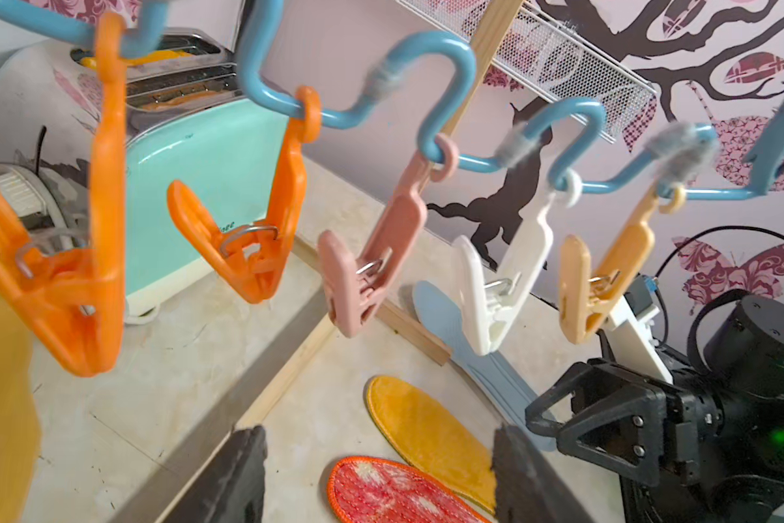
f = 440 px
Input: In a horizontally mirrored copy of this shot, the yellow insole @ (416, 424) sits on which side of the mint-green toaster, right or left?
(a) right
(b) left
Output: (b)
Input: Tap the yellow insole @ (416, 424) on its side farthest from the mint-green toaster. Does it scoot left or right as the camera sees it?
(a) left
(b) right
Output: (a)
